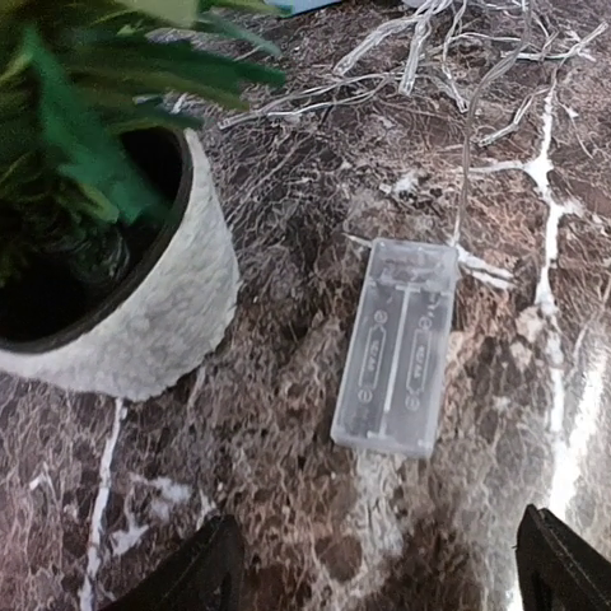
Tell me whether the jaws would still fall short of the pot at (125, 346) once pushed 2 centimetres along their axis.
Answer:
Yes.
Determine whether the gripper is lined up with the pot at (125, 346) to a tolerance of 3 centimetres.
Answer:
No.
